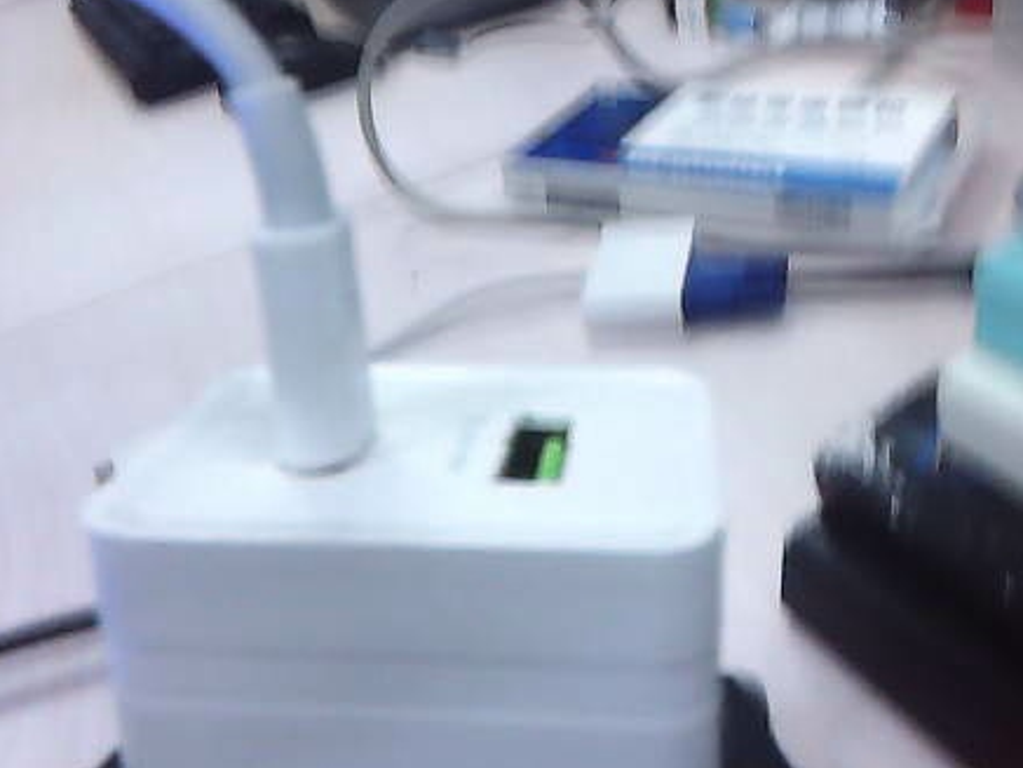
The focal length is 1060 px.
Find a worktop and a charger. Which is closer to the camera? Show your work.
Worktop: at (3, 337), depth: about 50.7 cm
Charger: at (414, 607), depth: about 6.7 cm
Depths: 6.7 < 50.7
Closer: charger
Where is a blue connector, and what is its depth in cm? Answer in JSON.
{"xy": [737, 285], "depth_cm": 39.6}
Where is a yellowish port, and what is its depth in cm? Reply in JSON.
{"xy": [538, 449], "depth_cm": 7.7}
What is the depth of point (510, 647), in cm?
6.7
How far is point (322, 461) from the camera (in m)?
0.074
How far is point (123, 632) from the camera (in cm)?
7.1
